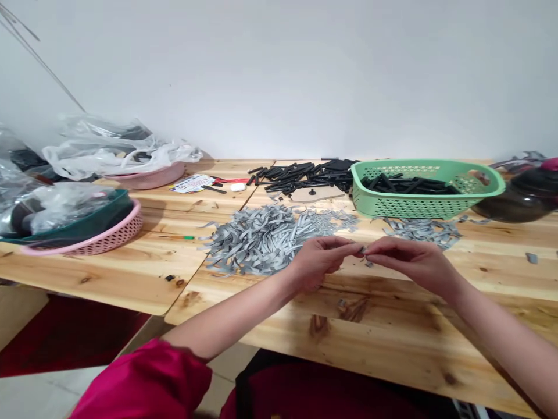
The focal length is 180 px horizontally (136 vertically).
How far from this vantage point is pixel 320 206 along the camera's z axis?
0.52m

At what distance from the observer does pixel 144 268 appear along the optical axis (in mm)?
408

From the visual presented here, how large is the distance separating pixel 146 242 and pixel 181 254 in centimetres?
12.6

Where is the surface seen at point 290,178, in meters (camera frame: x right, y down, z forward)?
(0.042, -0.148, 0.650)

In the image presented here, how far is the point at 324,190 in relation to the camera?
21.95 inches

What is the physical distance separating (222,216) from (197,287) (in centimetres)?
23.9

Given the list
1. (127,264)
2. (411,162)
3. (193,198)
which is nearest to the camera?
(127,264)

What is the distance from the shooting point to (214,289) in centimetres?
35.3

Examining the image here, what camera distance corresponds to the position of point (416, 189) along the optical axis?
43.9cm

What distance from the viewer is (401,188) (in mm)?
462

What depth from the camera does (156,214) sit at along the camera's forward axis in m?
0.57

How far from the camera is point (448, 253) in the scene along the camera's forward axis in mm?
360

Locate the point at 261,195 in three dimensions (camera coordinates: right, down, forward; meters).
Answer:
(-0.055, -0.063, 0.591)

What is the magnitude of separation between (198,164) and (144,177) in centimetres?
27.2

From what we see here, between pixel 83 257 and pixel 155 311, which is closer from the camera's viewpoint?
pixel 155 311

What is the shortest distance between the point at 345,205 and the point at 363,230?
112 millimetres

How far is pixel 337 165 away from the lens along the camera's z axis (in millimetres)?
695

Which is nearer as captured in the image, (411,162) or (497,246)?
(497,246)

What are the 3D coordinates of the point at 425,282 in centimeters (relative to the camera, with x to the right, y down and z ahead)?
(18.5, 12.1, 22.4)

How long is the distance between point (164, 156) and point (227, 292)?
1.924ft

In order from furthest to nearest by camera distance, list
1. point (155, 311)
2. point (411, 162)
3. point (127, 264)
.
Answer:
point (411, 162) > point (127, 264) > point (155, 311)

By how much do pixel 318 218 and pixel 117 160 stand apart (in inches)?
27.32

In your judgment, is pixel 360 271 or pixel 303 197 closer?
pixel 360 271
